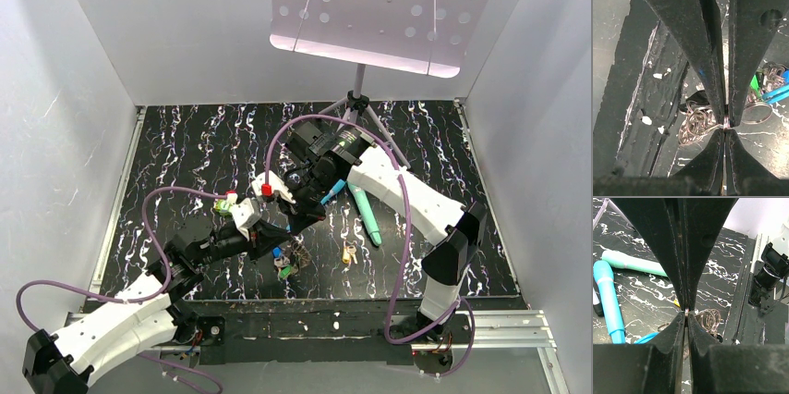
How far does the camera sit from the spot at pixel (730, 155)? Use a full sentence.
In this image, the depth of the spot at pixel (730, 155) is roughly 9.8 cm.

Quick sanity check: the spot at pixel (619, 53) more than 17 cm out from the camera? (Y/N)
Y.

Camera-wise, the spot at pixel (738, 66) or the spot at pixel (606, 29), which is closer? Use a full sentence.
Comparing how far the spot at pixel (738, 66) and the spot at pixel (606, 29) are from the camera, the nearer is the spot at pixel (738, 66).

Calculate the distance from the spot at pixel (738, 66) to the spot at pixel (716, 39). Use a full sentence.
The vector from the spot at pixel (738, 66) to the spot at pixel (716, 39) has a length of 1.5 cm.

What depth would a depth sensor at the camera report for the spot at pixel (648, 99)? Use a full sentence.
In camera coordinates, the spot at pixel (648, 99) has a depth of 41.2 cm.

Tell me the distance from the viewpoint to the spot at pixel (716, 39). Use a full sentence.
From where the picture was taken, the spot at pixel (716, 39) is about 10.3 cm away.

